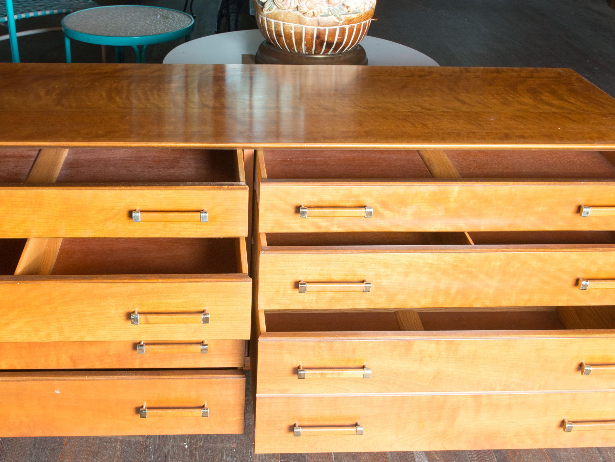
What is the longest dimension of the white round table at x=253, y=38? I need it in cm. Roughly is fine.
Around 82 centimeters long.

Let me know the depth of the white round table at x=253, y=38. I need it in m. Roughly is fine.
It's 2.89 meters away.

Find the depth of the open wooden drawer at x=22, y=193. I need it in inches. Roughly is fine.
Close to 75 inches.

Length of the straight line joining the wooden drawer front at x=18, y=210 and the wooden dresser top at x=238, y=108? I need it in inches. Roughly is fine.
They're about 21 inches apart.

